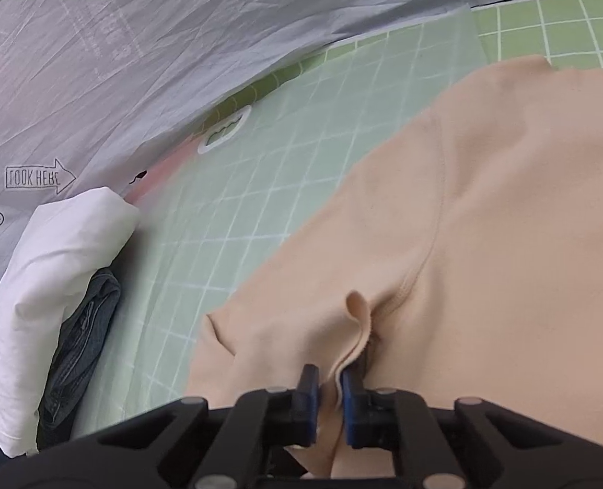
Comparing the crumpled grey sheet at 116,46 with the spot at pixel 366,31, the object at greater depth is the crumpled grey sheet at 116,46.
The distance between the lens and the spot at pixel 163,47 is 0.427 m.
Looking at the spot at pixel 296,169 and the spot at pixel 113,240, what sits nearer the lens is the spot at pixel 296,169.
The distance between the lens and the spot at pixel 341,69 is 0.366 m.
